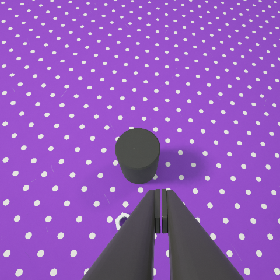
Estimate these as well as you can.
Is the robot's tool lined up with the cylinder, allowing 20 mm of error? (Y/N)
N

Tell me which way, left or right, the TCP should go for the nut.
left

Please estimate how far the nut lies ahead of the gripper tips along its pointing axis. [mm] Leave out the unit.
107

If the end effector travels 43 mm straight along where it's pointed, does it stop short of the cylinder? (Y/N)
Y

